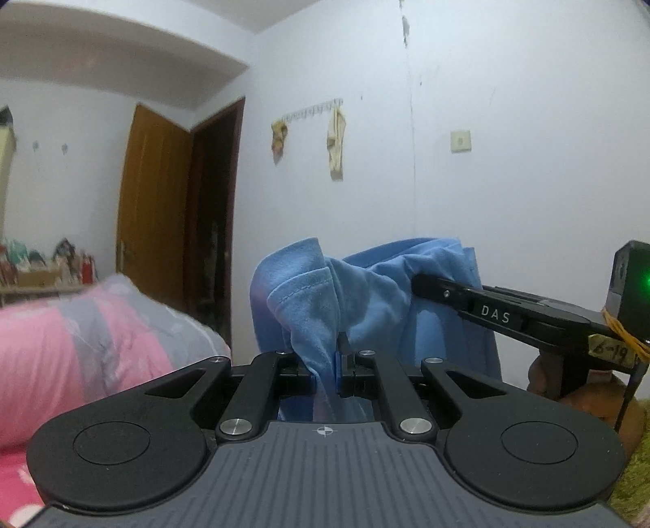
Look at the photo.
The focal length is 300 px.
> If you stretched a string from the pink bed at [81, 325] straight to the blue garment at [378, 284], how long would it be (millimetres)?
693 mm
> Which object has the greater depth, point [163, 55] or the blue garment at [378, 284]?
point [163, 55]
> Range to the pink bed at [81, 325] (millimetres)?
523 mm
